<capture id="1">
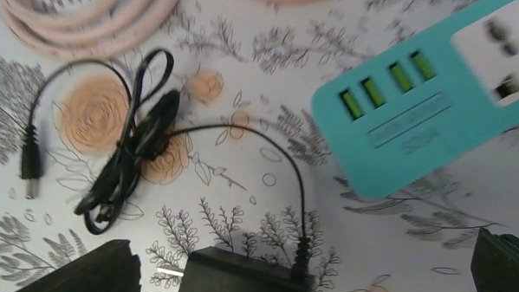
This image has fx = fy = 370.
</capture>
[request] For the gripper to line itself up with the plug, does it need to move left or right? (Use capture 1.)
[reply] left
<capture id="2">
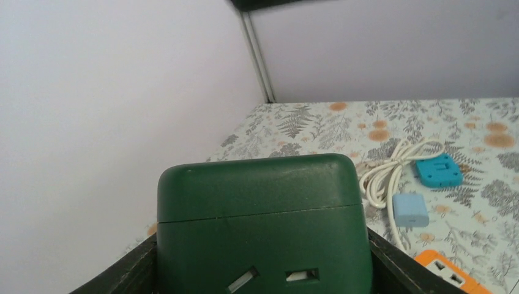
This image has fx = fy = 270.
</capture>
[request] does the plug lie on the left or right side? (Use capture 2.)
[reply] right
